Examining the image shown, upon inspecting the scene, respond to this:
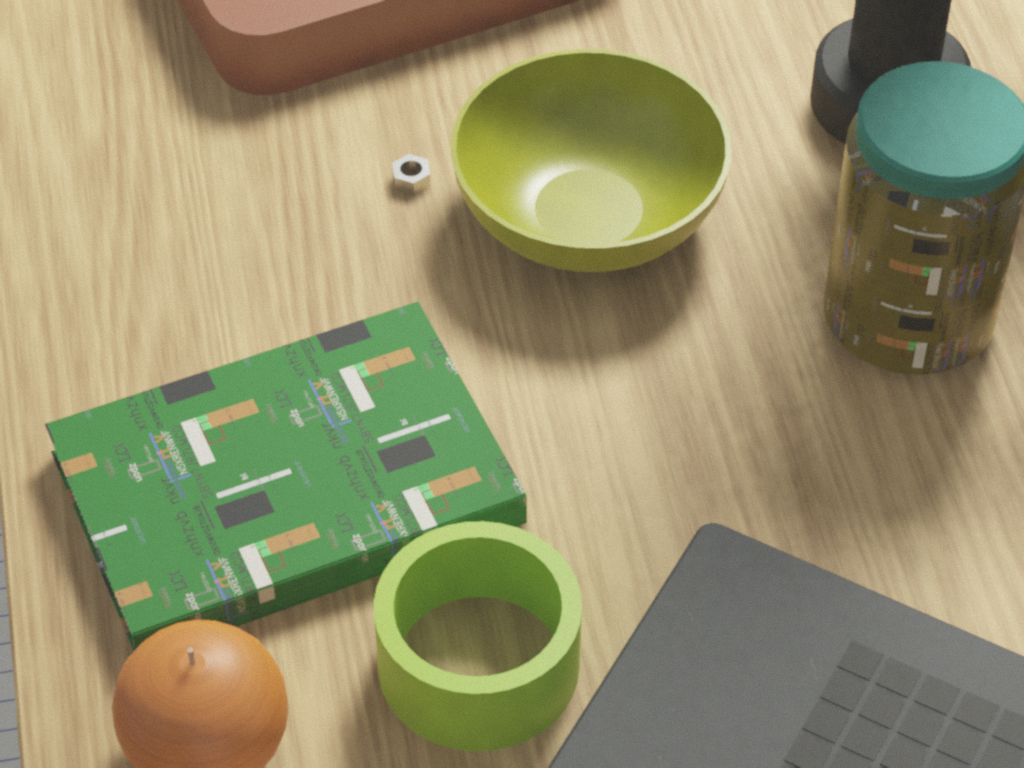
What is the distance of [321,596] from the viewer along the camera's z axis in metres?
1.192

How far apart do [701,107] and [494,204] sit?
122 mm

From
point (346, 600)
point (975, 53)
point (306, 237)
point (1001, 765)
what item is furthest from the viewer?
point (975, 53)

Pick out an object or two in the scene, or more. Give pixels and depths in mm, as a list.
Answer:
- book (281, 474): 1210 mm
- nut (411, 167): 1367 mm

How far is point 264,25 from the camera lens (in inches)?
56.77

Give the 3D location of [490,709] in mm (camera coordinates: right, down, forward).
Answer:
(-9, 144, 1111)

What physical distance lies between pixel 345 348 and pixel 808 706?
0.980ft

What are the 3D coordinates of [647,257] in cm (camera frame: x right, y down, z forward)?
(6.9, -6.5, 128.5)

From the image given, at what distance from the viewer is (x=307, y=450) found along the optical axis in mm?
1219

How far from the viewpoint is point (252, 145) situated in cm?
138.4

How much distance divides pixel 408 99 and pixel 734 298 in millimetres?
229

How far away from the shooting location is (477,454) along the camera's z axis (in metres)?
1.218

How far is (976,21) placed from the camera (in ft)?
4.751

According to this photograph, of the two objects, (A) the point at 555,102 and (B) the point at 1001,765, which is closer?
(B) the point at 1001,765

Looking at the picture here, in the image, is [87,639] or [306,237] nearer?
[87,639]

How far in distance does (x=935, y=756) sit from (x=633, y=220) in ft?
1.177

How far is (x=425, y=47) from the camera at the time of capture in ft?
4.702

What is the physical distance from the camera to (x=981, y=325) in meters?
1.259
